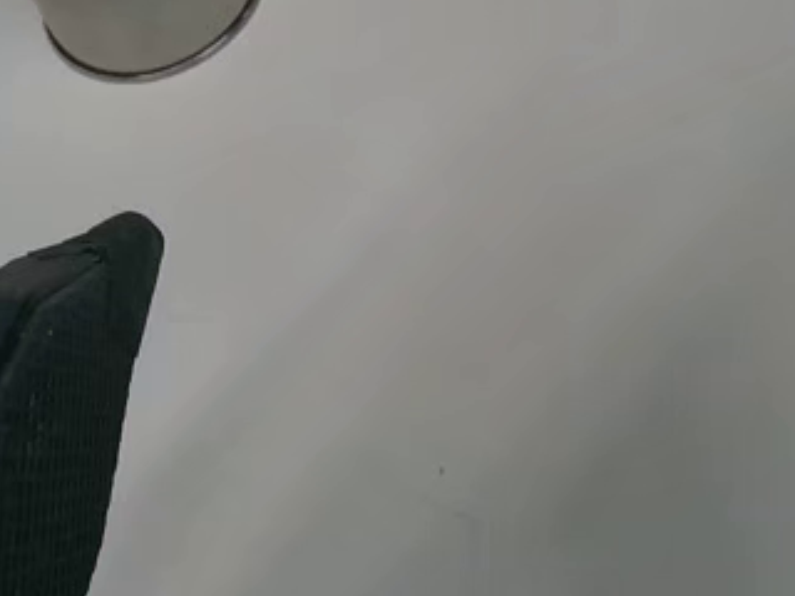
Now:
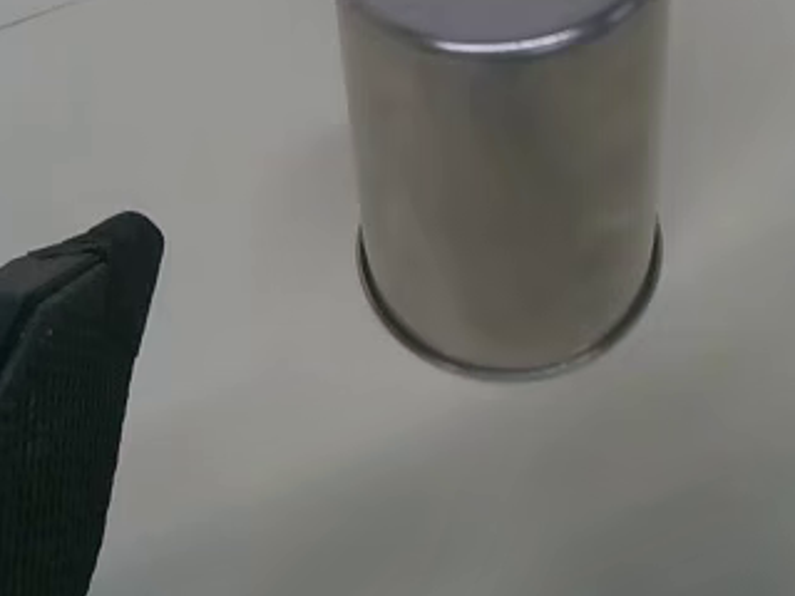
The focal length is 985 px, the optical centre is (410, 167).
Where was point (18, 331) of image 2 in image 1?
on the gripper
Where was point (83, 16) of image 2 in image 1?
out of view
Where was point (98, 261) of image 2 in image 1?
on the gripper
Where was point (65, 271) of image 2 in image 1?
on the gripper
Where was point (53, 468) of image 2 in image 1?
on the gripper
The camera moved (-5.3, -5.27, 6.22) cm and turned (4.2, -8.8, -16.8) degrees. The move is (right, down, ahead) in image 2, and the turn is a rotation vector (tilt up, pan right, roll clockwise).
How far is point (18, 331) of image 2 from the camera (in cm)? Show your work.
In image 1: it moves with the camera, so can't triangulate
Depth ≈ 7.1 cm
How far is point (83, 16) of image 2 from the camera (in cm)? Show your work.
In image 1: out of view, so can't triangulate
Depth ≈ 25.4 cm
